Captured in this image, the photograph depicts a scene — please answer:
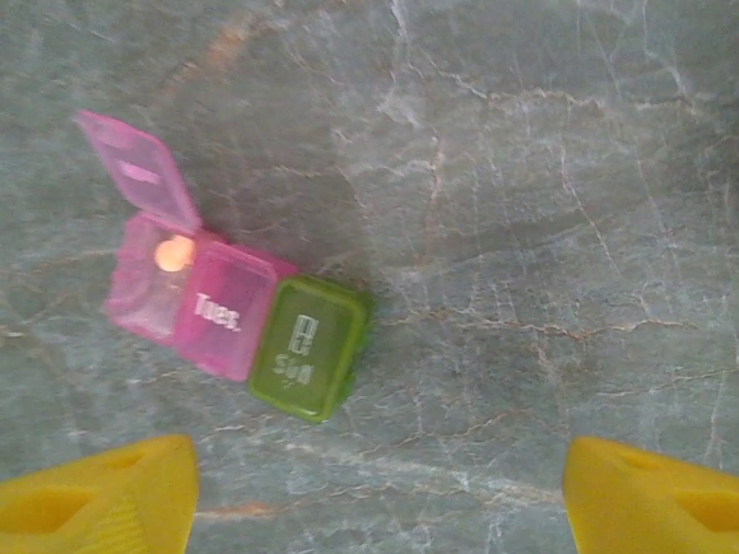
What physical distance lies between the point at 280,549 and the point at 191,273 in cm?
10.8

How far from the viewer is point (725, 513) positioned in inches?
2.76

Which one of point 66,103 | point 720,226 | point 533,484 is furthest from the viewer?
point 66,103

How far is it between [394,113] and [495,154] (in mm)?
35

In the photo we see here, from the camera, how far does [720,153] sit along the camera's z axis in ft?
0.443

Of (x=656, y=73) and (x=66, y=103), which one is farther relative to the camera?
(x=66, y=103)

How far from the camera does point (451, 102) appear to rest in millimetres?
153

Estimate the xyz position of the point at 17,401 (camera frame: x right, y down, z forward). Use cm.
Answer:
(-14.9, 5.3, 21.3)

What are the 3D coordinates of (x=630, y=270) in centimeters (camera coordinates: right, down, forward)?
(7.7, -0.2, 14.4)

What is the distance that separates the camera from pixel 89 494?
0.228 ft

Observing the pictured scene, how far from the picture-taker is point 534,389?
0.155 meters

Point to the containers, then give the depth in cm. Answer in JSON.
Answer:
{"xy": [228, 310], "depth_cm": 15.5}

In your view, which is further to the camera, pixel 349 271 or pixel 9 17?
pixel 9 17

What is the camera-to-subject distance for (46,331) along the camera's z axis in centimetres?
20.5

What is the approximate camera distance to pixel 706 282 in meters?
0.139

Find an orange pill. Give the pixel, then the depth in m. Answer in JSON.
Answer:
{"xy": [173, 254], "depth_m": 0.170}

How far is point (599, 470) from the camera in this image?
0.262 feet

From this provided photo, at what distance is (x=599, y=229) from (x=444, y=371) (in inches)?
2.55

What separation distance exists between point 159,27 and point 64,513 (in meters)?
0.167
